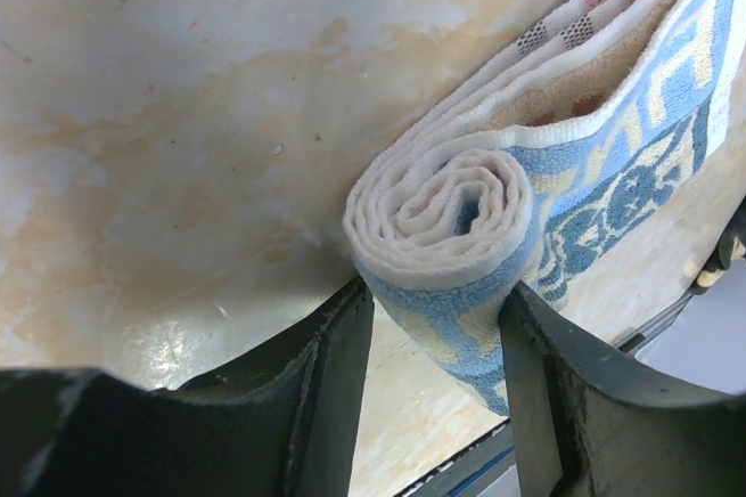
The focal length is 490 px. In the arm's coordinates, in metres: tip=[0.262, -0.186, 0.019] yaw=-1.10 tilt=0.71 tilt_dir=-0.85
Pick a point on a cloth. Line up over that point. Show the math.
Cloth: pixel (556, 149)
Where the gripper would land: (431, 287)
Error right in the picture ≈ 0.035 m
Error up in the picture ≈ 0.040 m
Picture right, in the arm's axes = (cos(yaw), sin(yaw)) = (cos(-1.10), sin(-1.10)) = (0.454, -0.891)
Picture up, in the arm's axes = (-sin(yaw), cos(yaw)) = (0.891, 0.454)
Move = error right × picture right + error up × picture up = 0.035 × (0.454, -0.891) + 0.040 × (0.891, 0.454) = (0.052, -0.013) m
Goal = tip + move = (0.262, -0.186) + (0.052, -0.013) = (0.314, -0.199) m
Length of the move = √(0.052² + (-0.013)²) = 0.054 m
Lined up already (within 0.02 m)? 0.054 ≥ 0.02, so no
